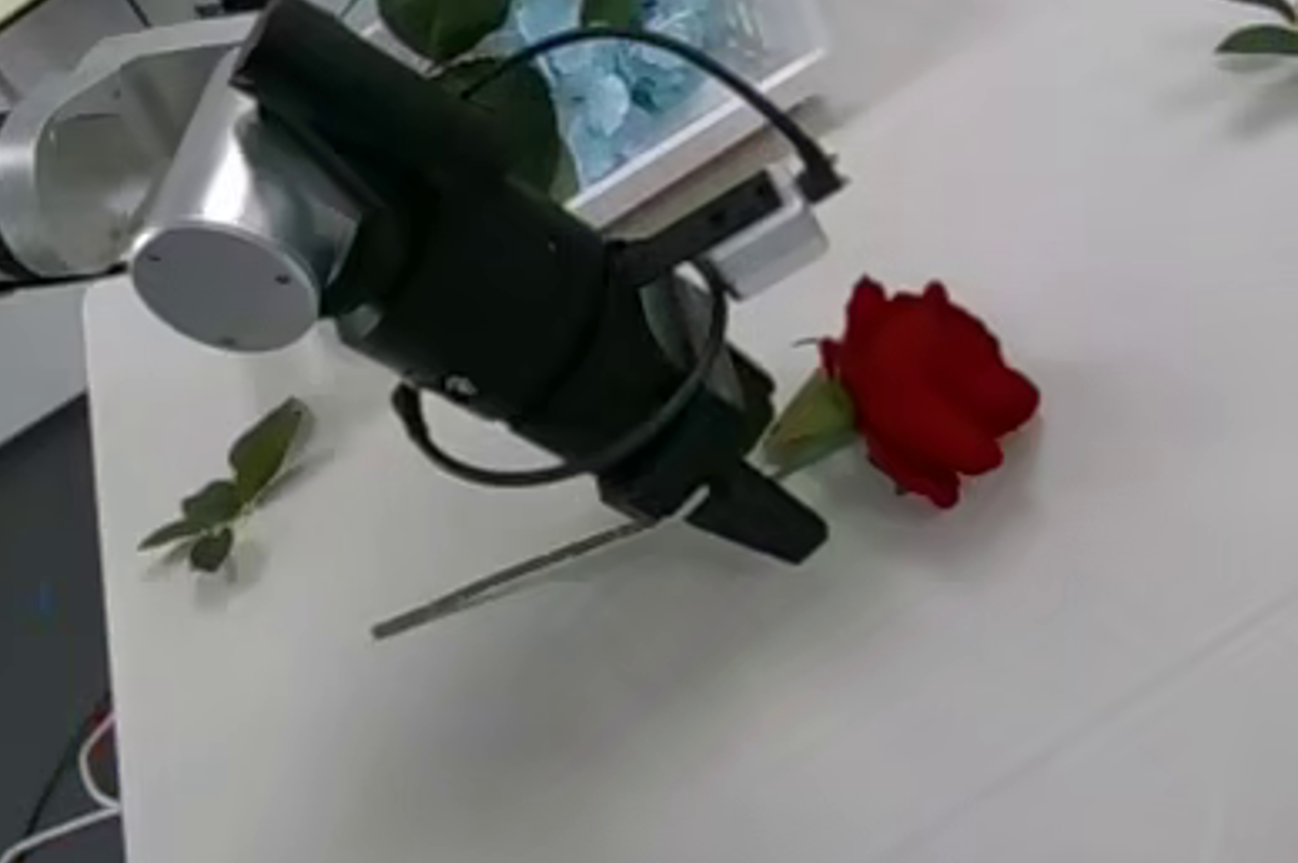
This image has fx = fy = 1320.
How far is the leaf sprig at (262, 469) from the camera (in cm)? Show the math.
True size ~ 11.3 cm
Edges: (183, 556), (310, 419)
Apparent size = sqrt((310 - 183)**2 + (556 - 419)**2) = 187 px
Depth = focal length * true size / apparent size = 1320 * 11.3 / 187 = 79.8 cm
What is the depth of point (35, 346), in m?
2.659
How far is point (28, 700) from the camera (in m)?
2.071
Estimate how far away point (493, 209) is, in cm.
46.7
